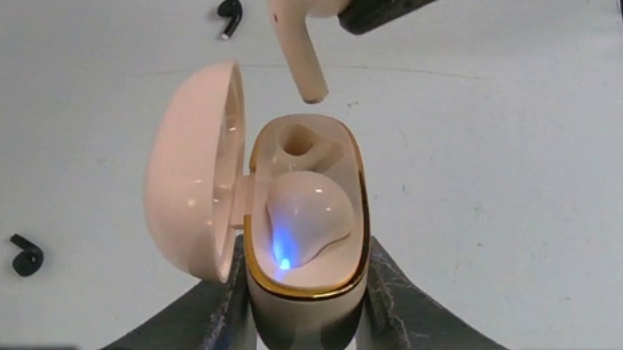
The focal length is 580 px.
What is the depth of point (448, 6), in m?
0.417
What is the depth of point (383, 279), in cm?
11.0
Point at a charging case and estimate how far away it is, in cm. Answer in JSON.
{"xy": [206, 197], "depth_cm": 8.9}
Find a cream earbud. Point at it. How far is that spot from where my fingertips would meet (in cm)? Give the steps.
Where the fingertips would meet: at (312, 251), depth ≈ 14.9 cm
Cream earbud: at (308, 202), depth ≈ 9.9 cm
Ahead = object depth - fingertip depth = 9.9 - 14.9 = -5.0 cm
Right of the fingertips ≈ 0.0 cm
Down from the fingertips ≈ -1.5 cm
Distance = sqrt(ahead^2 + right^2 + down^2) = sqrt((-5.0)^2 + 0.0^2 + (-1.5)^2) = 5.2 cm
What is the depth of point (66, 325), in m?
0.335
